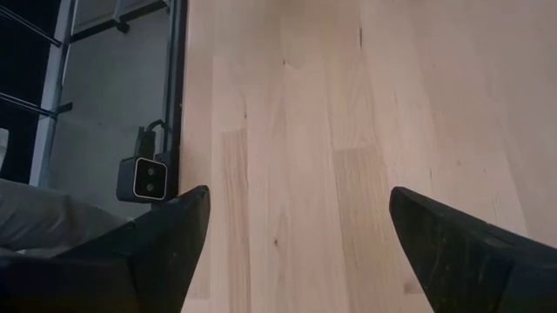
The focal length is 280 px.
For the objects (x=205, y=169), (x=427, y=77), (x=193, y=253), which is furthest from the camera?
(x=205, y=169)

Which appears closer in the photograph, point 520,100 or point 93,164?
point 520,100

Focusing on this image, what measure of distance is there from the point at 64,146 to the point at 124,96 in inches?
20.56

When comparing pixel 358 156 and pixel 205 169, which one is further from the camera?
pixel 205 169

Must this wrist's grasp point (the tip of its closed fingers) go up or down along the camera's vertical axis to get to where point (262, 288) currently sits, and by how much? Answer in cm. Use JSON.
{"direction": "down", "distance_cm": 11.1}

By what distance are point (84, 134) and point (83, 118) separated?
11.3 centimetres

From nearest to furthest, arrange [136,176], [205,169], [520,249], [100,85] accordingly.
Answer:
[520,249] → [136,176] → [205,169] → [100,85]

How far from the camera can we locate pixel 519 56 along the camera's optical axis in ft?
0.800

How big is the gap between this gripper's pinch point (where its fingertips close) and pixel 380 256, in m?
0.172

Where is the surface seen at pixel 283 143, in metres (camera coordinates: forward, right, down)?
(0.304, 0.007, -0.014)

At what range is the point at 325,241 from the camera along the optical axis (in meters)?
0.264

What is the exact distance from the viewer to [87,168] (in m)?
1.593

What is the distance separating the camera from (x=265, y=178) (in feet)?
0.987

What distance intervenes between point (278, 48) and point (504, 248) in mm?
317

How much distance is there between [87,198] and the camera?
1.533 m

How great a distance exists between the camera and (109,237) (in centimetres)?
6.5

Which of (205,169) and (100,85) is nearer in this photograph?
(205,169)

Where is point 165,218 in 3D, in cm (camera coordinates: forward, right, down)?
(7.5, -3.0, 1.7)

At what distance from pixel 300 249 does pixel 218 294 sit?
100 millimetres

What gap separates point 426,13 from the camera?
0.282 meters

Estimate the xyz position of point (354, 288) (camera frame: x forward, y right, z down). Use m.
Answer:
(0.246, 0.068, 0.117)

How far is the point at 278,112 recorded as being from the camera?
315 millimetres

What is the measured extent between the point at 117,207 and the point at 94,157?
0.374m

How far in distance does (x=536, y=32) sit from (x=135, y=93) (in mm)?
1726

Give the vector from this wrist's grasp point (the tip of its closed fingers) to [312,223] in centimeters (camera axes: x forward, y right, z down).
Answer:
(16.3, 2.4, 4.7)

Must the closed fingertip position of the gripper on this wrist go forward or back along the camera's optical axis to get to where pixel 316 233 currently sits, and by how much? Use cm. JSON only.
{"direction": "forward", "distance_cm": 16.0}

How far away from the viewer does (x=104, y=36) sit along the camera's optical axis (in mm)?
1848
